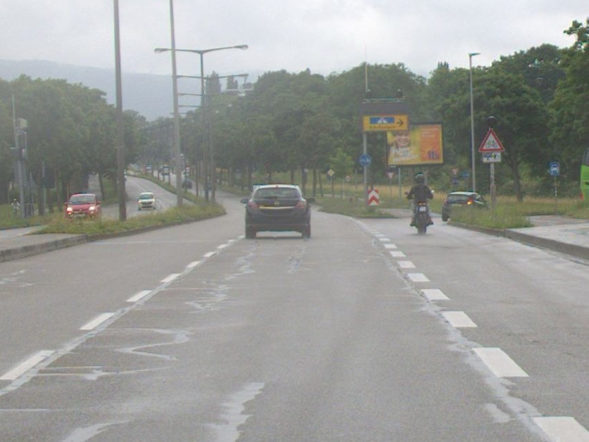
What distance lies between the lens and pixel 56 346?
20.4 meters

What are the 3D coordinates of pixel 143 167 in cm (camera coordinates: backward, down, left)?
(-7846, -172, 490)

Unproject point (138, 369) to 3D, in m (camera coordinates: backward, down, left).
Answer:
(-18.02, 1.10, 1.17)

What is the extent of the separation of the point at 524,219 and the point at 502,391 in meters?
50.9

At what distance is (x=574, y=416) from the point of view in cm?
1434

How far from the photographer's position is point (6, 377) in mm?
17233

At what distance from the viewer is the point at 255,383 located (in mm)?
16821

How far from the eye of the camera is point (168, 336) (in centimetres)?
2158

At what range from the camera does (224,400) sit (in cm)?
1532

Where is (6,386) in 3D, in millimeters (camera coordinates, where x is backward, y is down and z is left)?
(-16627, 1132, 1980)

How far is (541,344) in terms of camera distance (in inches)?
802

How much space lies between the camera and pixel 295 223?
6255 cm

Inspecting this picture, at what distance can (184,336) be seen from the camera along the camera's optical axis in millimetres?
21581
